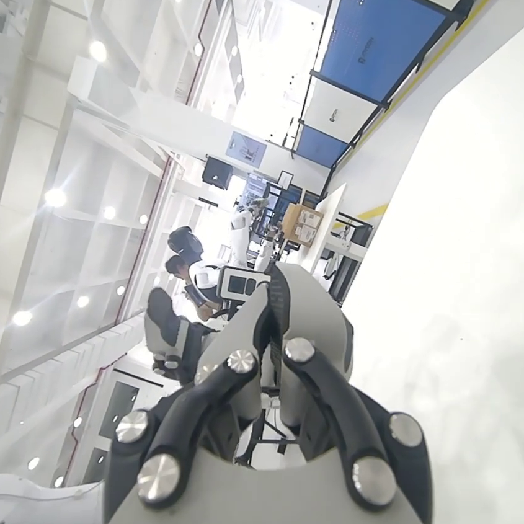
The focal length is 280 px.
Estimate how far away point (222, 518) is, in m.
0.05
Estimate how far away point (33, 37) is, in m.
2.33
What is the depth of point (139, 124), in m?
3.28
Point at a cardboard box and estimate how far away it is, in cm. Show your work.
Pixel: (300, 221)
Edge pixels: (294, 241), (307, 207)
Size in the image = √((307 − 294)² + (241 − 207)²) = 36 px
Real size ≈ 23.2 cm
Distance = focal length × real size ÷ size in the image = 280 × 23.2 ÷ 36 = 180.4 cm
